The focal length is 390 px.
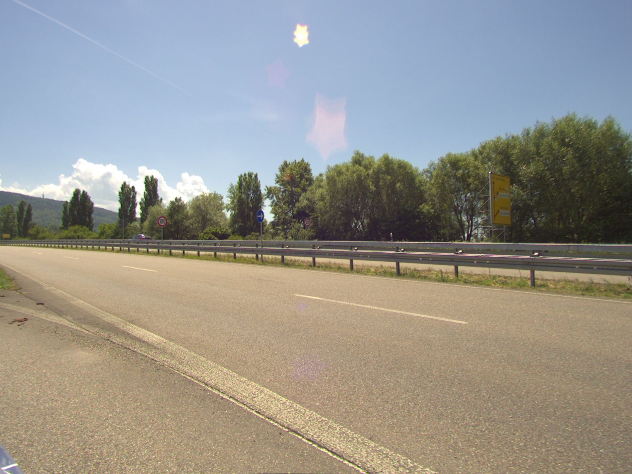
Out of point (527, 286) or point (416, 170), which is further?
point (416, 170)

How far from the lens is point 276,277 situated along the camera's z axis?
12.3 meters

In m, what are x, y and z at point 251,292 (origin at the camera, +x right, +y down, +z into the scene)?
(-1.56, 1.29, 9.37)

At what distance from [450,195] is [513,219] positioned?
9641 millimetres

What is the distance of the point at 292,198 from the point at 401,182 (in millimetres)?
15542

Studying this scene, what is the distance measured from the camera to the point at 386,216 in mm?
40043

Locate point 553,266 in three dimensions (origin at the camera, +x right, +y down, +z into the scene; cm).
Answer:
(561, 67, 971)

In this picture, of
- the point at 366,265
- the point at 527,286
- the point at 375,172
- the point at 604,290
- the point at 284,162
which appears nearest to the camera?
the point at 604,290

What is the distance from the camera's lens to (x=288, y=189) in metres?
50.9

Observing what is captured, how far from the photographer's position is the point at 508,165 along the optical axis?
30.0m

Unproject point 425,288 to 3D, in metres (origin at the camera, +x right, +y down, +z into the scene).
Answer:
(2.62, 1.21, 9.66)

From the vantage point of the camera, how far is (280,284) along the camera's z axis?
10766 mm

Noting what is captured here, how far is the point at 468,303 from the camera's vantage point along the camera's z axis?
24.9 ft

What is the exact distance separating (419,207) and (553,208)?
14937mm

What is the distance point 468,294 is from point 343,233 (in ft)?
110

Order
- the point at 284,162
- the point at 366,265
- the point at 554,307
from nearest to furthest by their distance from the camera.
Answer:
1. the point at 554,307
2. the point at 366,265
3. the point at 284,162

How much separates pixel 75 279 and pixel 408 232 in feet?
94.6

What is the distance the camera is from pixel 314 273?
1346 cm

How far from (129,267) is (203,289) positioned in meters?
8.95

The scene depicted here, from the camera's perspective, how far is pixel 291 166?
55.0 meters

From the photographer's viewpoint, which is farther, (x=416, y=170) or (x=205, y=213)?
(x=205, y=213)

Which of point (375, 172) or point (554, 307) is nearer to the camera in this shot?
point (554, 307)

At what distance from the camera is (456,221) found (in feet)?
145
